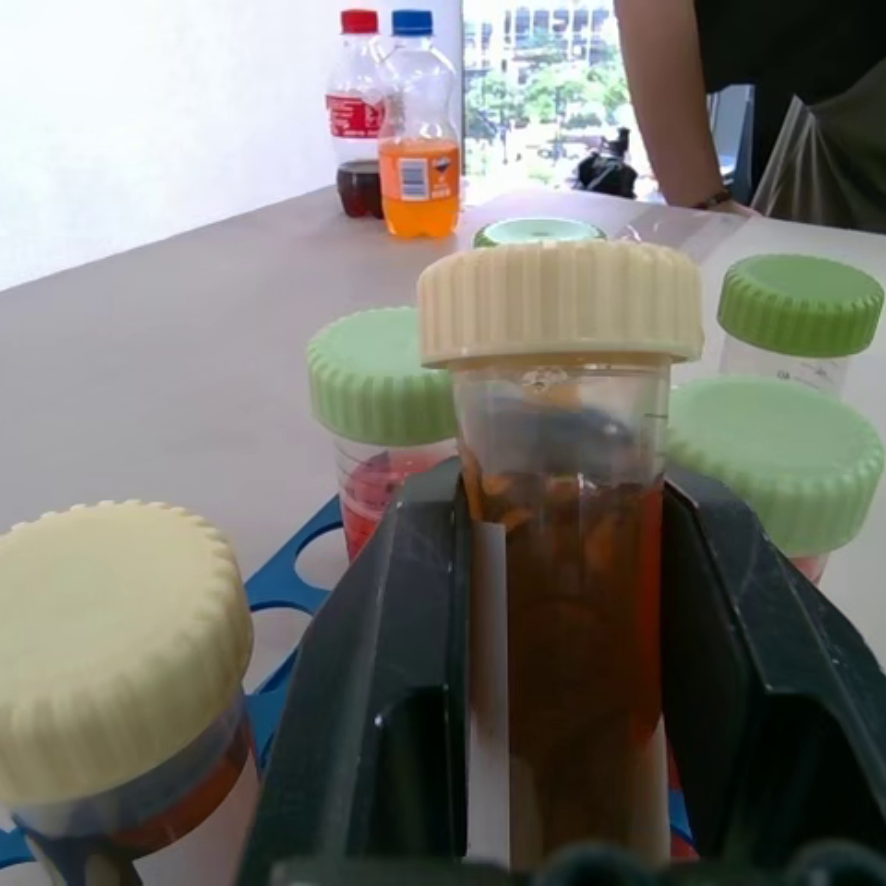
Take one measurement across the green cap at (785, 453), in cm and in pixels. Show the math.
True span ~ 4.1 cm
Edge pixels: (697, 382), (865, 518)
Span in the image = sqrt((865 - 697)**2 + (518 - 382)**2) = 216 px
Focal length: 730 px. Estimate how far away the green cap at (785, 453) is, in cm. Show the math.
Distance = focal length * true span / span in the image = 730 * 4.1 / 216 = 13.9 cm
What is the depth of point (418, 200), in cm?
57.8
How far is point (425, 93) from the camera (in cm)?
57.0
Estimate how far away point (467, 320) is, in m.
0.076
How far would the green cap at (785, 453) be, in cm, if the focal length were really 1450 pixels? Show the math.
Distance = focal length * true span / span in the image = 1450 * 4.1 / 216 = 27.5 cm
